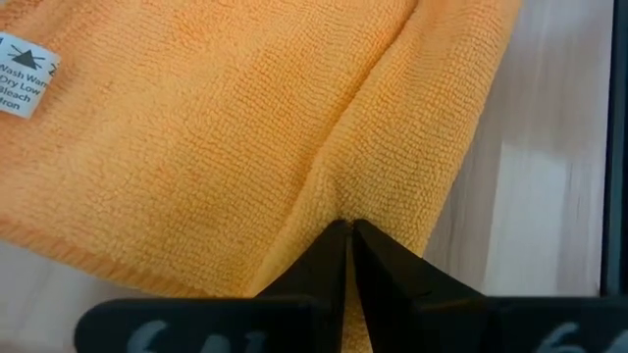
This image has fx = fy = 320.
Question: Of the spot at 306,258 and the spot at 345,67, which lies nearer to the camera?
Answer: The spot at 306,258.

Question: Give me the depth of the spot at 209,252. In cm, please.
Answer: Close to 10.8 cm.

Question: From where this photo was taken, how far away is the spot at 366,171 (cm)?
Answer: 11.1 cm from the camera.

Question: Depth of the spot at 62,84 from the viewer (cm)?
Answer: Depth: 10.6 cm.

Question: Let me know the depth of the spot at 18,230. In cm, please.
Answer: Depth: 9.4 cm.

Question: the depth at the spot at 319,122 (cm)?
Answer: Maybe 12.2 cm.

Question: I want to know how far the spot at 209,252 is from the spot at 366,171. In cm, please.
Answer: Straight line: 6.1 cm.

